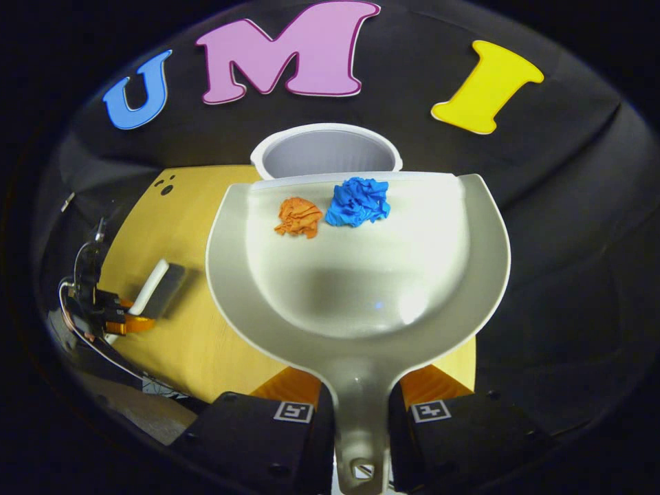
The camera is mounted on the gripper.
The distance from the camera to point <334, 404> is 7.5 cm.
Of point <328, 150> and point <422, 236>, the one sitting further away is point <328, 150>.
As the crow flies, point <253, 125> to point <328, 150> is 18.8 cm.
The camera is separated from point <253, 125> by 36.8 cm.
Out of point <300, 106> and point <430, 105>, closest to the camera is point <430, 105>.
The distance separating point <416, 181> and point <422, 236> is roughly 5.2 cm.
